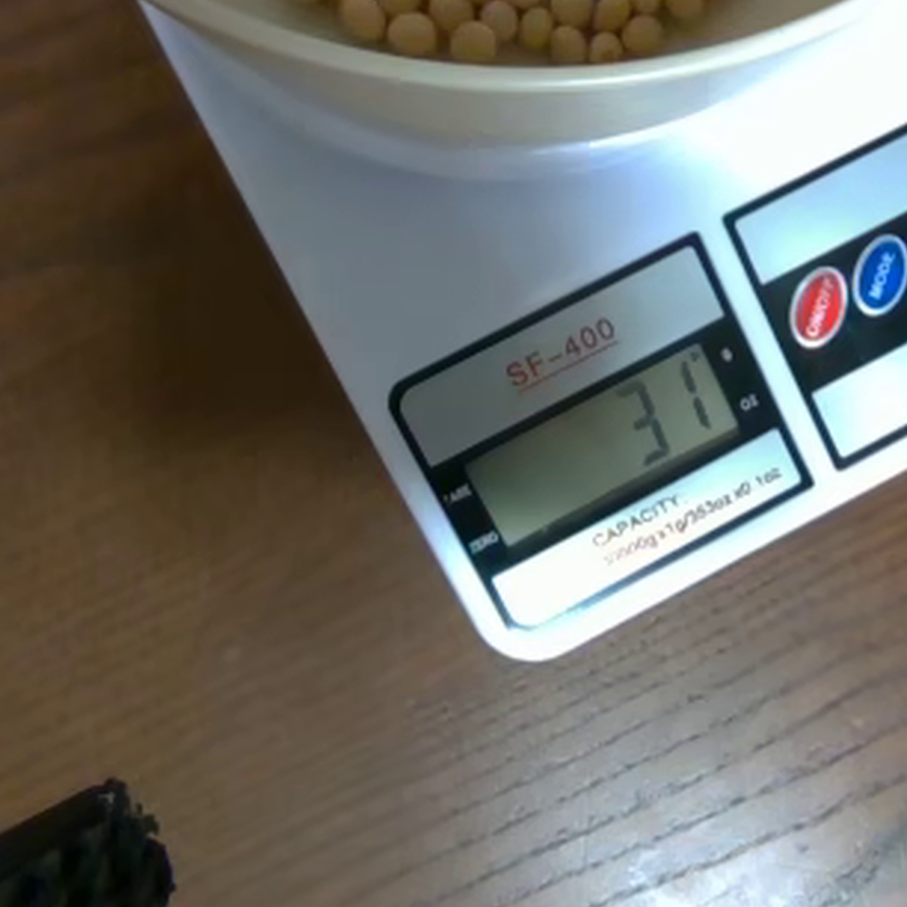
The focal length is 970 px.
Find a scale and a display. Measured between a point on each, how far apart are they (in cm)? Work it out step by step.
Scale: at (671, 327), depth: about 18.9 cm
Display: at (659, 416), depth: about 19.1 cm
Offset across the image: about 1.7 cm
Depth offset = 19.1 - 18.9 = 0.2 cm
Distance = sqrt(offset across the image^2 + depth offset^2) = sqrt(1.7^2 + 0.2^2) = 1.7 cm
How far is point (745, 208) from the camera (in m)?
0.19
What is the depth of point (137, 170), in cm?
19.8
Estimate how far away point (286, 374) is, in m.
0.20
